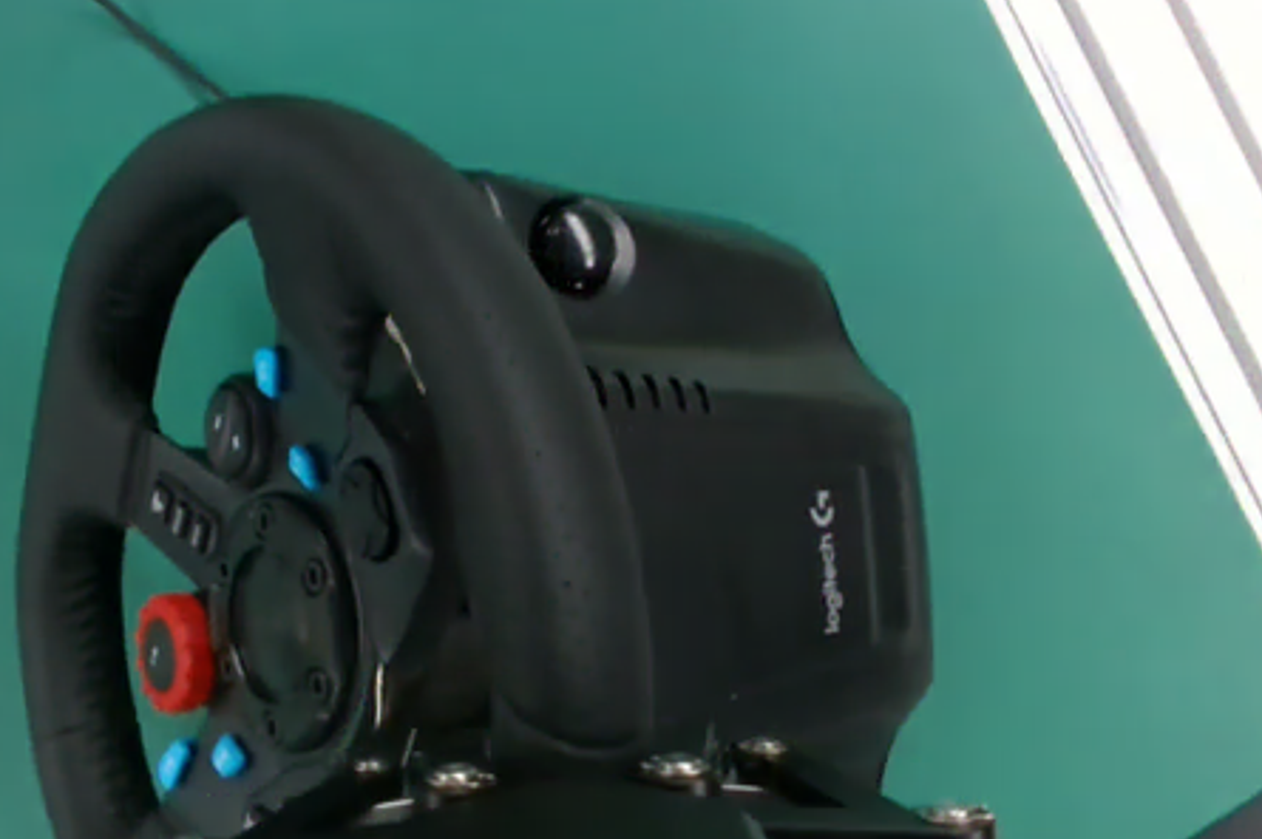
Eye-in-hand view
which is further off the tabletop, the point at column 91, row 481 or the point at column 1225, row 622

It's the point at column 91, row 481.

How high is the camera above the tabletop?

It's 508 mm up.

